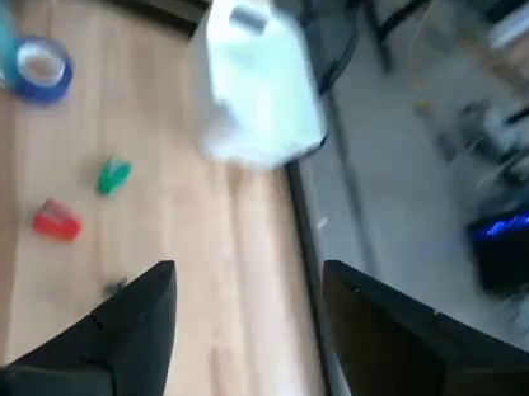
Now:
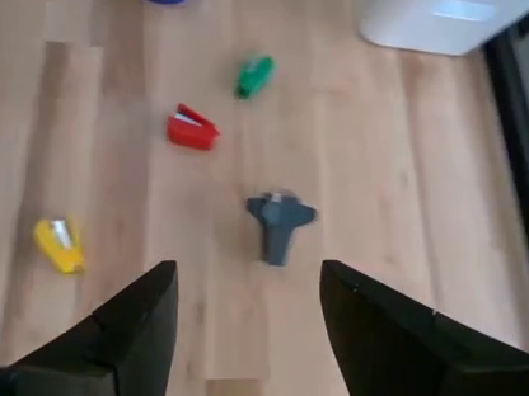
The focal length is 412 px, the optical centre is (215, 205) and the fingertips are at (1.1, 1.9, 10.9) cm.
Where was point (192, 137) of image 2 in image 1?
[58, 229]
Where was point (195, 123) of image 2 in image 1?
[61, 216]
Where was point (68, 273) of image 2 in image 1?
out of view
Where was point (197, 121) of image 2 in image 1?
[63, 214]
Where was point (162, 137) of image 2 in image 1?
[29, 229]
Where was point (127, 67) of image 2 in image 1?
out of view
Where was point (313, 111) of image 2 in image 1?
[160, 206]
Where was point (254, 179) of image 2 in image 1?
[111, 265]
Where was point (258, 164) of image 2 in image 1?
[115, 252]
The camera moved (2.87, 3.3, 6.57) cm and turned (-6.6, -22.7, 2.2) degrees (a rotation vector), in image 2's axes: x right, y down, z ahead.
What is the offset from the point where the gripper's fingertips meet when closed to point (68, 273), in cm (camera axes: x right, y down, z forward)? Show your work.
Same point in image 1: out of view, so can't triangulate
Depth: about 27.3 cm
Right of the camera = (x - centre x) * depth / focal length = (68 - 215) * 27.3 / 412 = -9.7 cm
Down from the camera = (y - centre y) * depth / focal length = (273 - 205) * 27.3 / 412 = 4.5 cm
Offset = (right, down, depth) - fingertips = (-9.7, 4.5, 27.3) - (1.1, 1.9, 10.9) = (-10.8, 2.6, 16.4) cm
If I closed now, would that point be between the fingertips? no
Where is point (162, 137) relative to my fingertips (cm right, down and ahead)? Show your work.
Same point in image 1: (29, 229)
Lens distortion: small
Corrected for the turn = (29, 229) rotated by (6.6, 22.7, -2.2) degrees = (204, 184)
Parallax in y = 184 - 137 = 47 px
Pixels from centre = 184 - 205 = -21 px
Depth = (focal length * move down - pixels from centre * move ahead) / parallax = (412 * 3.3 - (-21) * 6.57) / 47 = (1359.6 - (-137.97)) / 47 = 1497.57 / 47 = 31.9 cm
Right of the camera = (x - centre x) * depth / focal length = (162 - 215) * 31.9 / 412 = -4.1 cm
Down from the camera = (y - centre y) * depth / focal length = (137 - 205) * 31.9 / 412 = -5.3 cm
Offset = (right, down, depth) - fingertips = (-4.1, -5.3, 31.9) - (1.1, 1.9, 10.9) = (-5.2, -7.2, 21.0) cm
If I closed now, would that point be between the fingertips? no
